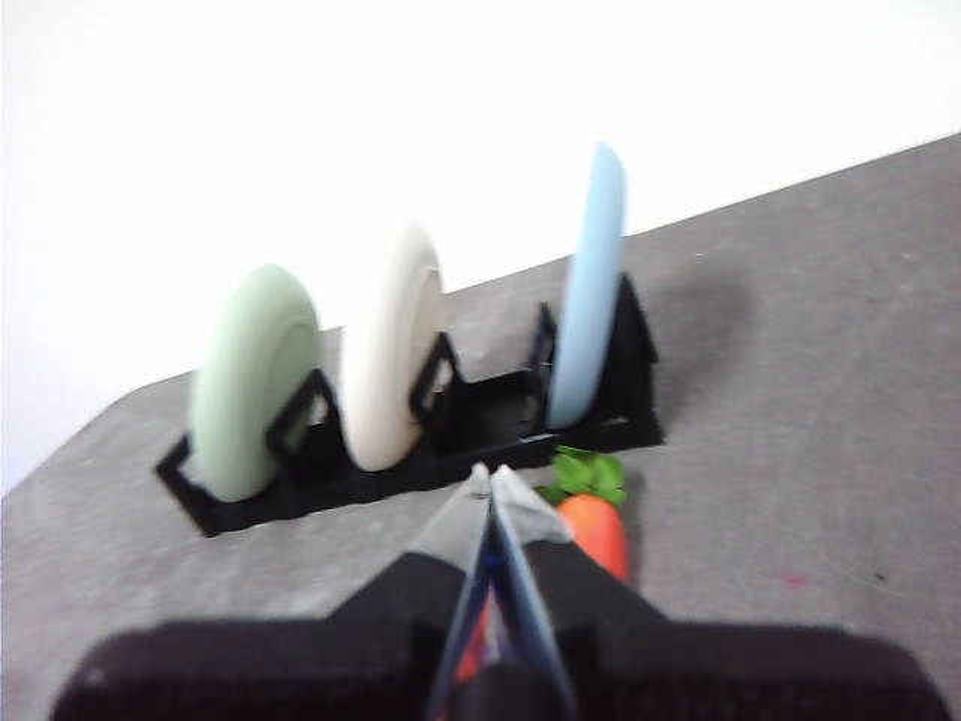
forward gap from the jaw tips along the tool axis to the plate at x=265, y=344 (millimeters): 349
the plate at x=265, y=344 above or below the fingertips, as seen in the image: above
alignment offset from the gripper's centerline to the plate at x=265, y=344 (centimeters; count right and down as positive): [-16.5, 9.7]
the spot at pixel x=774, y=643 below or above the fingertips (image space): below
